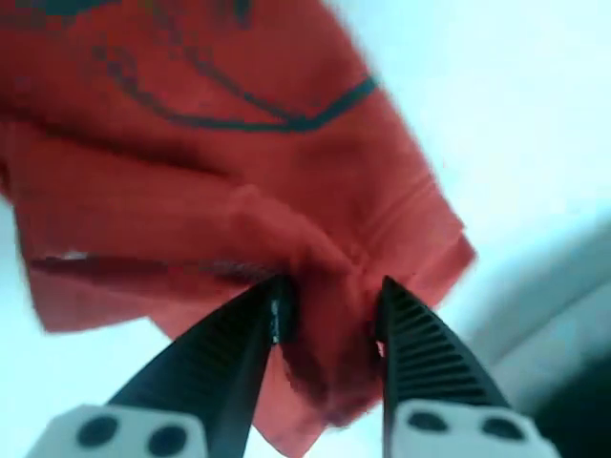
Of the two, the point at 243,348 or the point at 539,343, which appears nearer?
the point at 243,348

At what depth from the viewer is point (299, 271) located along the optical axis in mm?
135

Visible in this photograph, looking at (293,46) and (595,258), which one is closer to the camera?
(293,46)

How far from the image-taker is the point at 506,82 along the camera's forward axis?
0.457ft

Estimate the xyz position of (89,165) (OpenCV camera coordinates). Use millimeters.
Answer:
(-66, -19, 127)

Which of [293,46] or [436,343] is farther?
[293,46]

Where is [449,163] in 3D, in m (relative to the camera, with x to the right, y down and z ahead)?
(0.046, -0.022, 0.147)

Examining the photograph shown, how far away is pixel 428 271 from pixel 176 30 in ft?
0.343

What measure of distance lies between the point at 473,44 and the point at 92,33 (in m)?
0.113

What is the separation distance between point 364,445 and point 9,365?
0.145 m

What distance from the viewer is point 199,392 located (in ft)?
0.276

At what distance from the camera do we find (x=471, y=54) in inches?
5.34

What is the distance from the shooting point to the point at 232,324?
10.7 cm

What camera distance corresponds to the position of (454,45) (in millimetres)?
134

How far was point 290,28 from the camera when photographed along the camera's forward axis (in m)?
0.123

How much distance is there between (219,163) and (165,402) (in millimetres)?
75

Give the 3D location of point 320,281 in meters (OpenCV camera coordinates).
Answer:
(0.002, 0.016, 0.133)

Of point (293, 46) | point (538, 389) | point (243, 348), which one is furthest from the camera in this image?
point (538, 389)

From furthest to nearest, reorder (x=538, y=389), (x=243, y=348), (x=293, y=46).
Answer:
(x=538, y=389) → (x=293, y=46) → (x=243, y=348)

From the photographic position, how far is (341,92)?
0.422 ft

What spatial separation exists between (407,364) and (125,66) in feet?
0.364

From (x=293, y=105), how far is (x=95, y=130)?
6.0 cm

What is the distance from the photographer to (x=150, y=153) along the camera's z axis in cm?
13.3
